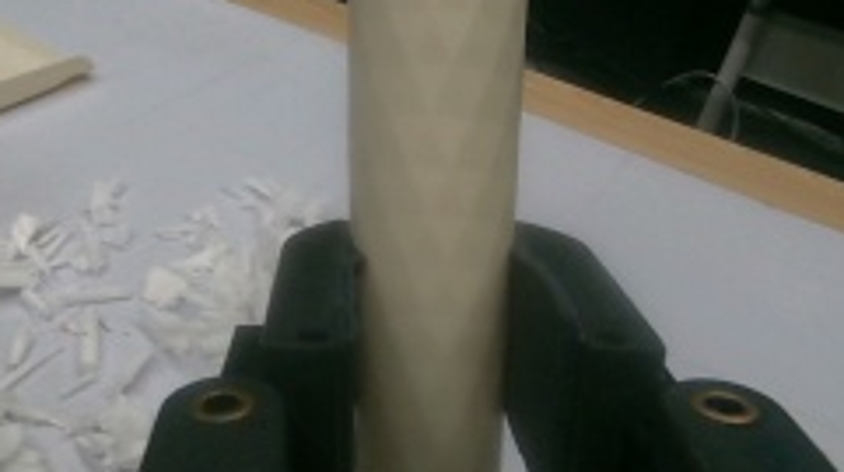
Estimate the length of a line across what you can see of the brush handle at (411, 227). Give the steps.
True size ≈ 2.0 cm
Edge pixels: (351, 227), (513, 227)
Size in the image = 513 − 351 = 162 px
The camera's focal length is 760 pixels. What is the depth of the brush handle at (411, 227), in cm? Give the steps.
Distance = focal length × true size ÷ size in the image = 760 × 2.0 ÷ 162 = 9.4 cm
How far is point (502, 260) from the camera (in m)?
0.095
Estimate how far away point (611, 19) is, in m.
1.787
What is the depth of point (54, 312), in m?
0.312
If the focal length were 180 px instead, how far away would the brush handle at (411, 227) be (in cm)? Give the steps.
Distance = focal length × true size ÷ size in the image = 180 × 2.0 ÷ 162 = 2.2 cm
